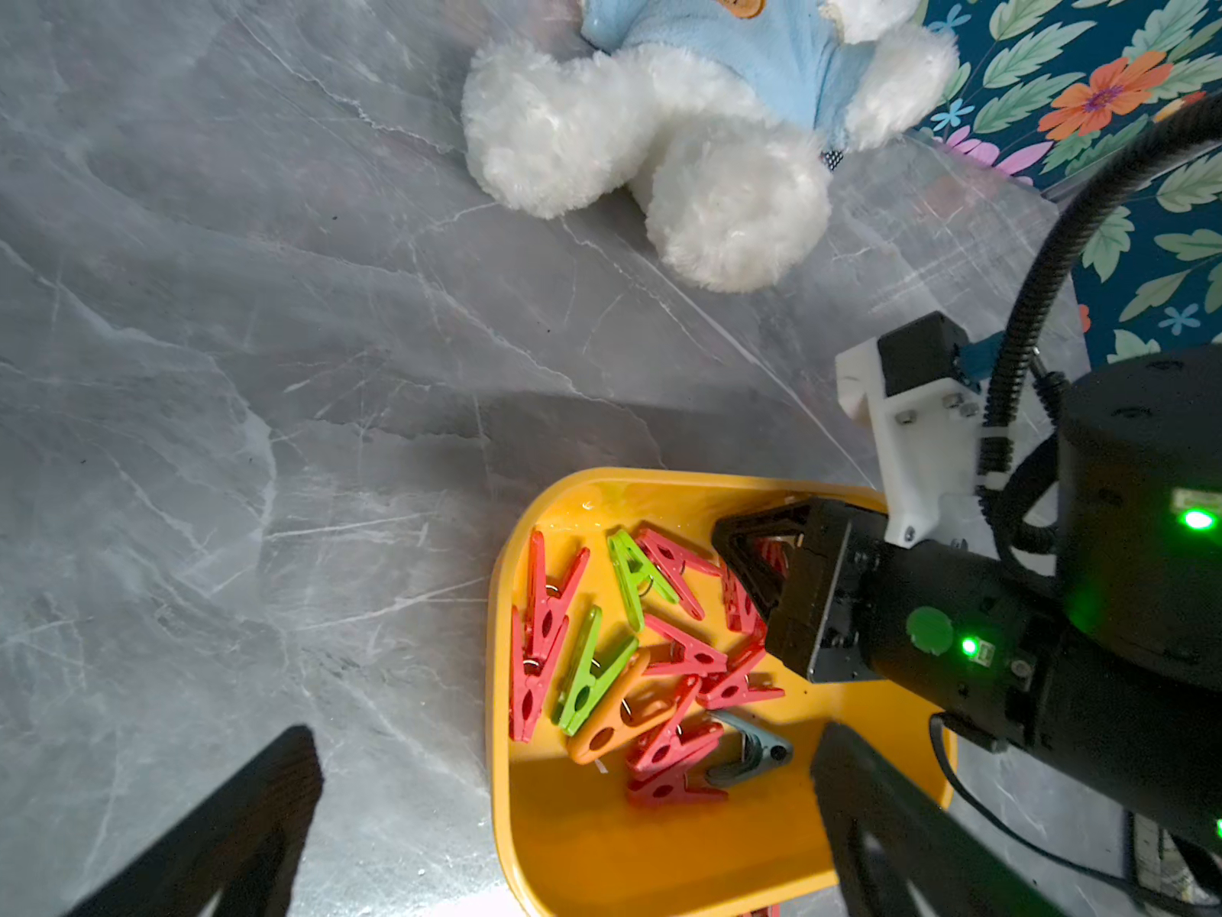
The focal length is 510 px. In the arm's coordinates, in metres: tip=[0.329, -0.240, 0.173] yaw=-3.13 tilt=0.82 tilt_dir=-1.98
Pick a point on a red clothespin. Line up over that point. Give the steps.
Red clothespin: at (664, 552)
Where the gripper would land: (439, 667)
Offset right in the image ≈ 0.117 m
Offset up in the image ≈ 0.052 m
Image right, in the arm's axes = (cos(yaw), sin(yaw)) = (cos(-3.13), sin(-3.13)) = (-1.000, -0.012)
Image up, in the arm's axes = (-sin(yaw), cos(yaw)) = (0.012, -1.000)
Move = offset right · image right + offset up · image up = 0.117 · (-1.000, -0.012) + 0.052 · (0.012, -1.000) = (-0.116, -0.053) m
Goal = tip + move = (0.329, -0.240) + (-0.116, -0.053) = (0.213, -0.293) m
Length of the move = √((-0.116)² + (-0.053)²) = 0.128 m
Lined up already (within 0.02 m)? 0.128 ≥ 0.02, so no
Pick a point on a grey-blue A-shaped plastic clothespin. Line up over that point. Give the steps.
Grey-blue A-shaped plastic clothespin: at (766, 750)
Where the gripper would land: (439, 667)
Offset right in the image ≈ 0.172 m
Offset up in the image ≈ -0.046 m
Image right, in the arm's axes = (cos(yaw), sin(yaw)) = (cos(-3.13), sin(-3.13)) = (-1.000, -0.012)
Image up, in the arm's axes = (-sin(yaw), cos(yaw)) = (0.012, -1.000)
Move = offset right · image right + offset up · image up = 0.172 · (-1.000, -0.012) + (-0.046) · (0.012, -1.000) = (-0.173, 0.044) m
Goal = tip + move = (0.329, -0.240) + (-0.173, 0.044) = (0.156, -0.196) m
Length of the move = √((-0.173)² + 0.044²) = 0.179 m
Lined up already (within 0.02 m)? 0.179 ≥ 0.02, so no
